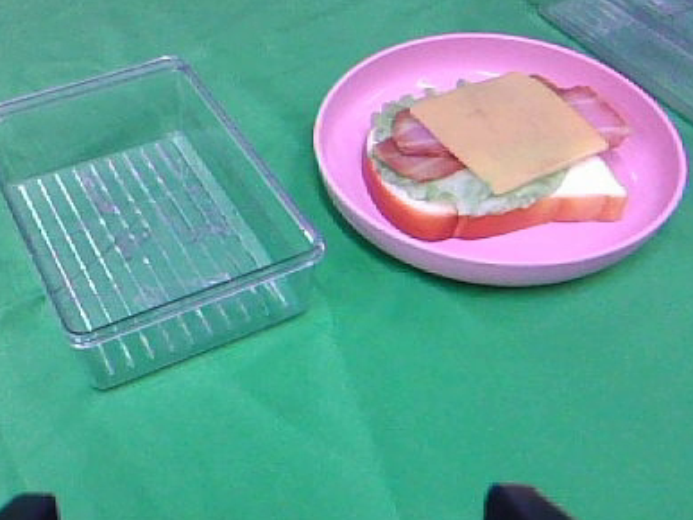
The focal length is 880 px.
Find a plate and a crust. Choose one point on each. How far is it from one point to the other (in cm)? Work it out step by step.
Plate: pixel (550, 251), depth ≈ 49.1 cm
Crust: pixel (432, 223), depth ≈ 48.9 cm
Offset across the image ≈ 6.7 cm
Depth offset = 49.1 - 48.9 = 0.2 cm
Distance = √(offset across the image² + depth offset²) = √(6.7² + 0.2²) = 6.7 cm
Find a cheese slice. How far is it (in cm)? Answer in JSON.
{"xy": [511, 130], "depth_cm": 51.8}
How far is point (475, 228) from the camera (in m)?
0.491
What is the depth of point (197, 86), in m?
0.521
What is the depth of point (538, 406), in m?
0.430
